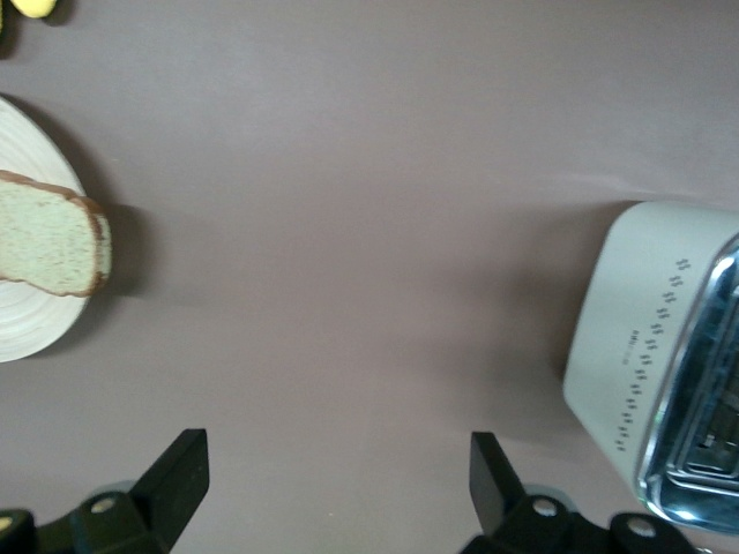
- Distance and direction, both horizontal and vertical, from the gripper's aim to the bread near (54,231) in centimetres? Round it.
- Left: 30 centimeters, up: 7 centimeters.
